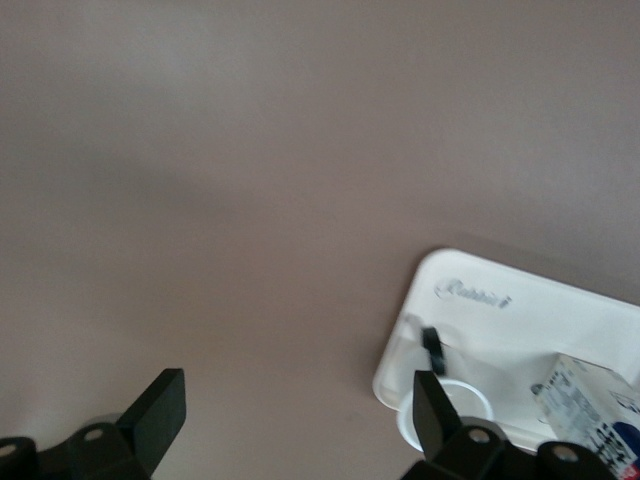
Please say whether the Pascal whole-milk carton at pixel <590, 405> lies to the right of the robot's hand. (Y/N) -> Y
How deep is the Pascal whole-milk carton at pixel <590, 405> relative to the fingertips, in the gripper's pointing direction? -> 0.220 meters ahead.
